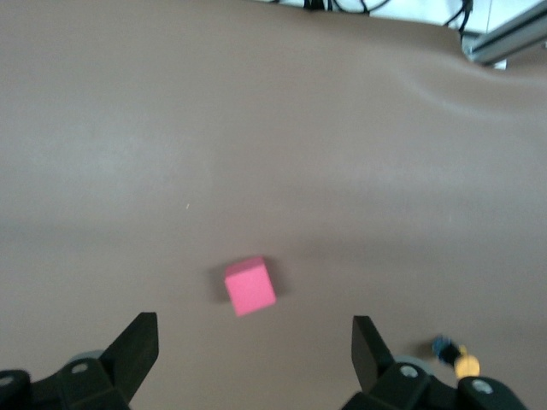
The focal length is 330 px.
Determine whether pixel (x=14, y=195) is positioned at a distance of less than 1000 mm from the camera. (Y/N)
Answer: Y.
From this vantage point, how far off is pixel (x=224, y=370) in mm?
Answer: The depth is 544 mm.
Estimate the camera's range to pixel (x=349, y=340). (Unit: mm)
Answer: Maybe 561 mm.
Distance, pixel (x=14, y=195) to pixel (x=310, y=274) in mm?
Answer: It comes to 465 mm.
Any idea how far pixel (x=349, y=340) is from pixel (x=410, y=26) in mm?
Answer: That's roughly 520 mm.
